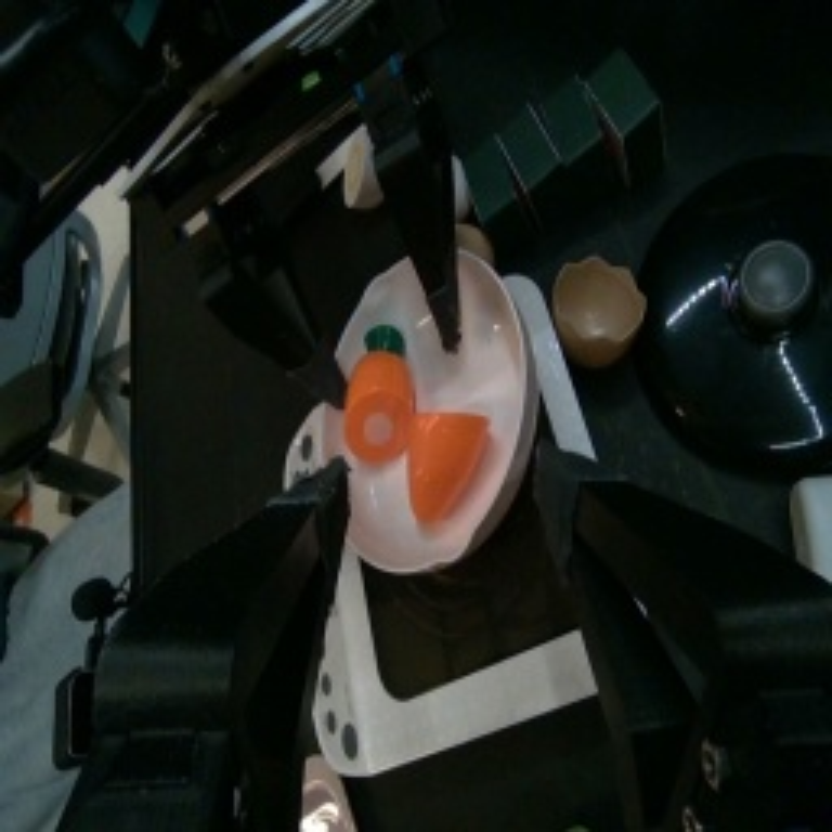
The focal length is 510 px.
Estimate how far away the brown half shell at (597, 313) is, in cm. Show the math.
Actual size ≈ 3.6 cm
Opposite edges: (554, 313), (645, 313)
Size in pixels = 645 - 554 = 91 px
Distance from the camera = focal length * actual size / size in pixels = 510 * 3.6 / 91 = 20.2 cm
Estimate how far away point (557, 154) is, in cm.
22.0
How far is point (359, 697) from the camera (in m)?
0.237
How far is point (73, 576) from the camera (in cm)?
55.3
